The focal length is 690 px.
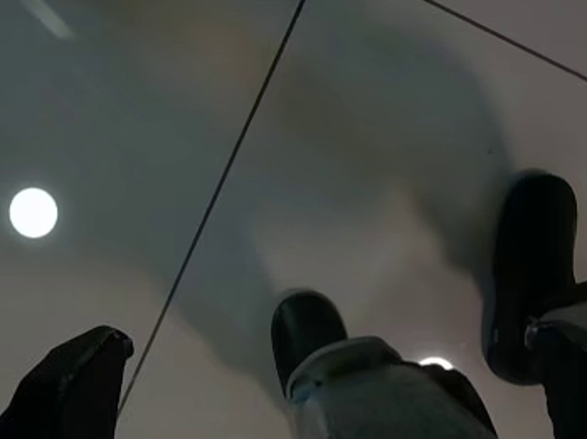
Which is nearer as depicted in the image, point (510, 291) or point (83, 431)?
point (83, 431)

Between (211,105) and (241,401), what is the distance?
0.28 m

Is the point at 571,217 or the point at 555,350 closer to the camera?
the point at 555,350

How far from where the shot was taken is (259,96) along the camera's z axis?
0.63 meters

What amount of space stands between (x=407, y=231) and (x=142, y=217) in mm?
249

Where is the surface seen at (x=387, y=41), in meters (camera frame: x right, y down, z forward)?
(0.087, -0.163, 0.635)

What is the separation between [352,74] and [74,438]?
0.58 metres

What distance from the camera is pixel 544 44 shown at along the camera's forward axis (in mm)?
649

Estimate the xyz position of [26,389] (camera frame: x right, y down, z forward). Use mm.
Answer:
(-34, 21, 83)

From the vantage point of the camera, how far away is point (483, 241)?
2.154ft

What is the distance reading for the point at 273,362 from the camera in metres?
0.64

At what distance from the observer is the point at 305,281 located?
0.64 meters

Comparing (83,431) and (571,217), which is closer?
(83,431)

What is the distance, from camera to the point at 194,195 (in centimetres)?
62.6

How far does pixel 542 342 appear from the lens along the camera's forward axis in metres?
0.11

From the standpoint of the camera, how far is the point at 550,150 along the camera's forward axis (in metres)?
0.66

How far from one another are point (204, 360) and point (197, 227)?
0.13 meters

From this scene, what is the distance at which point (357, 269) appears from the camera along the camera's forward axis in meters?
0.65

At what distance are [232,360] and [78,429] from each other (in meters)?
0.57

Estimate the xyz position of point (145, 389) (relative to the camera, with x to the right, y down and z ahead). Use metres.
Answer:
(-0.140, 0.162, 0.634)

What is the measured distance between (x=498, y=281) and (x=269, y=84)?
0.927 feet
